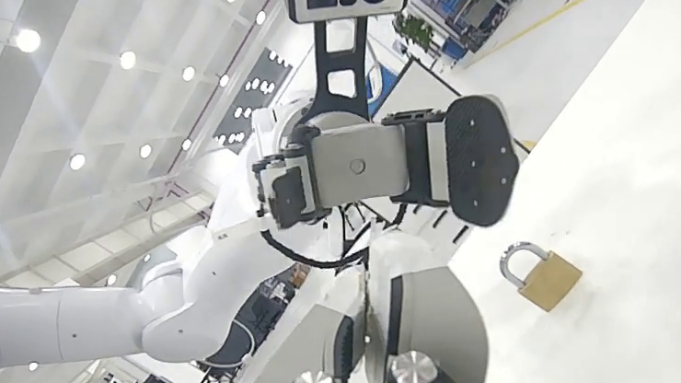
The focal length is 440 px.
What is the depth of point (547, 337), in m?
0.345
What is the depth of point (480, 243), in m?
0.570
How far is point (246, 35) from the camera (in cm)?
637.6
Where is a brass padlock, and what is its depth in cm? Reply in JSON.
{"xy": [552, 277], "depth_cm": 35.7}
